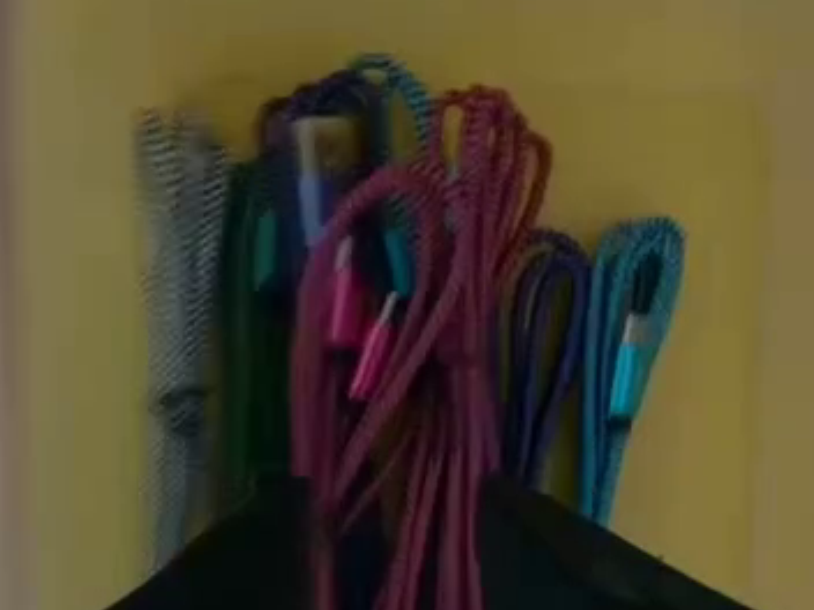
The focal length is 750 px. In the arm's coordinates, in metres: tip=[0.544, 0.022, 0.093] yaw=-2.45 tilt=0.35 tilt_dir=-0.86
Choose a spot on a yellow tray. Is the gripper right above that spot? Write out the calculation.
Yellow tray: pixel (773, 98)
Going straight down, the gripper lands at: (384, 463)
Error right in the image ≈ 0.107 m
Error up in the image ≈ 0.095 m
Image right, in the arm's axes = (cos(yaw), sin(yaw)) = (cos(-2.45), sin(-2.45)) = (-0.770, -0.638)
Image up, in the arm's axes = (-sin(yaw), cos(yaw)) = (0.638, -0.770)
Move = error right × image right + error up × image up = 0.107 × (-0.770, -0.638) + 0.095 × (0.638, -0.770) = (-0.022, -0.141) m
Goal = tip + move = (0.544, 0.022) + (-0.022, -0.141) = (0.522, -0.119) m
Distance to move = √((-0.022)² + (-0.141)²) = 0.143 m
Lined up (within 0.02 m)? 0.143 ≥ 0.02, so no
